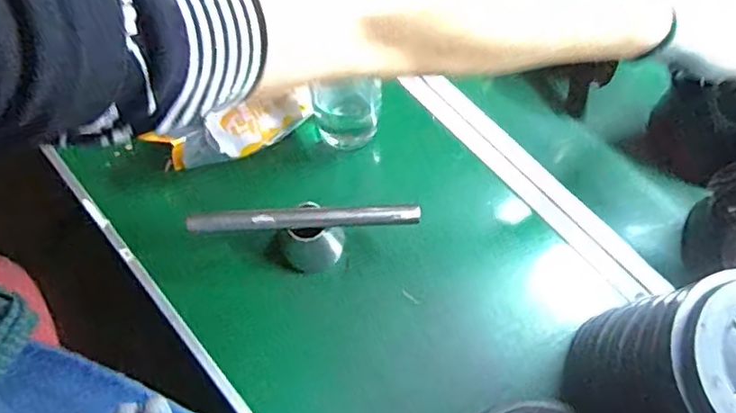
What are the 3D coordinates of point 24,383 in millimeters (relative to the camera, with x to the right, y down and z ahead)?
(-269, 140, 481)

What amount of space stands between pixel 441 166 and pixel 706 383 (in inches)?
13.37

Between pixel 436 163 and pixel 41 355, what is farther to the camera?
pixel 436 163

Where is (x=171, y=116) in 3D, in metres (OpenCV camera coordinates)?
(-0.081, -0.038, 0.243)

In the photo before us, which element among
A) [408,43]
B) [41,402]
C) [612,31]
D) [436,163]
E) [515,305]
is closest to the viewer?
[408,43]

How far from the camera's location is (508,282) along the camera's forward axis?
55.6 centimetres

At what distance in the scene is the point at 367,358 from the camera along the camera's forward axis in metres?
0.53

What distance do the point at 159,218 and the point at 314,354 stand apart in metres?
0.21

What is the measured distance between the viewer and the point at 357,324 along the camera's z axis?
0.54 meters

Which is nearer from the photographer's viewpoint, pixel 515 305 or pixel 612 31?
pixel 612 31

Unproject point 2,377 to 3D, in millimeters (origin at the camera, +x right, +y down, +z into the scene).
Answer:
(-285, 134, 479)

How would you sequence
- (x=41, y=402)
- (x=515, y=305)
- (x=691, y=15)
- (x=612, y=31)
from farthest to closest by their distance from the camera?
(x=515, y=305)
(x=41, y=402)
(x=691, y=15)
(x=612, y=31)

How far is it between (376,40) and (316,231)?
0.24 meters

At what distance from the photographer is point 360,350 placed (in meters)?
0.53

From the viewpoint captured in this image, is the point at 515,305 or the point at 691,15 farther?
the point at 515,305

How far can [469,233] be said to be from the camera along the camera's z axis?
0.57 m

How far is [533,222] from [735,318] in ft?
0.90

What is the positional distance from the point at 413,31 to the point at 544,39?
9.4 centimetres

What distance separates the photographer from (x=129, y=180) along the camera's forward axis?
1.939 ft

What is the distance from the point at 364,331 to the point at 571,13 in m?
0.34

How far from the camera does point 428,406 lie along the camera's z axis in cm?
50.6

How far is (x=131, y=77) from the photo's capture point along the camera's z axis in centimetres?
21.7

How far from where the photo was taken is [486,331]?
52.3 cm
